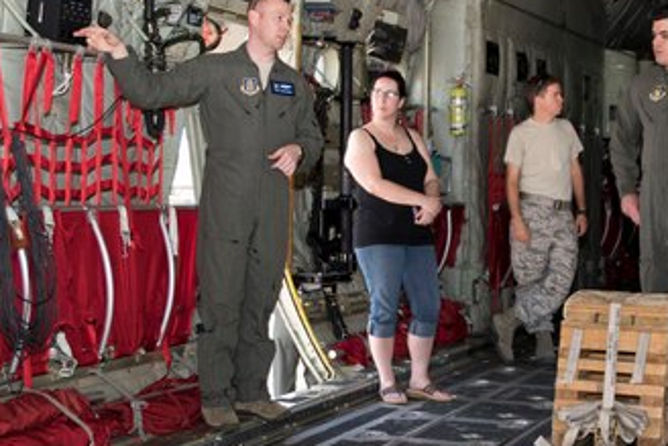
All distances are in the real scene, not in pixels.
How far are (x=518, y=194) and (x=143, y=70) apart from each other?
3.43 m

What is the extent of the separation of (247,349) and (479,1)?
5.07 m

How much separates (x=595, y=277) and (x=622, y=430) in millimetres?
7864

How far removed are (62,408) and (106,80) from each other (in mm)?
1840

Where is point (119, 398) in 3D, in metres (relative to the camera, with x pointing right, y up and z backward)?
(-1.15, -0.94, -6.45)

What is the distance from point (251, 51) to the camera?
6.66 m

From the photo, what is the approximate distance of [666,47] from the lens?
650 cm

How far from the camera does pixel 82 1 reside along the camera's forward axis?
615cm

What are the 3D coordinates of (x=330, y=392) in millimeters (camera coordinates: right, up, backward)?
(-17, -1045, -7382)

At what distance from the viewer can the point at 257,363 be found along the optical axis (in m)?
6.68

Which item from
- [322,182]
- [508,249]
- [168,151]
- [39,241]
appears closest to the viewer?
[39,241]

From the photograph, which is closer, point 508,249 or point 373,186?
point 373,186

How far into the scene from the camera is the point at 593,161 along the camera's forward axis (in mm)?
14273

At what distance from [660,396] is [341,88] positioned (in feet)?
12.6

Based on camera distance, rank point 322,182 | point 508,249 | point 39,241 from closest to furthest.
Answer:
point 39,241 → point 322,182 → point 508,249

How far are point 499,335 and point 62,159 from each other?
4.13m

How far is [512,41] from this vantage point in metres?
11.4

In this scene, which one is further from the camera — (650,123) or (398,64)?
(398,64)

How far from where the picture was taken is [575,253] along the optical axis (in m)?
8.75

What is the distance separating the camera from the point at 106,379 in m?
6.46

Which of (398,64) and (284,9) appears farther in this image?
(398,64)

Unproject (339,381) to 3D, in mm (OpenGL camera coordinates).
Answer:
(36, -1033, -7767)

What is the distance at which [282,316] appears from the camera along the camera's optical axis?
25.1ft
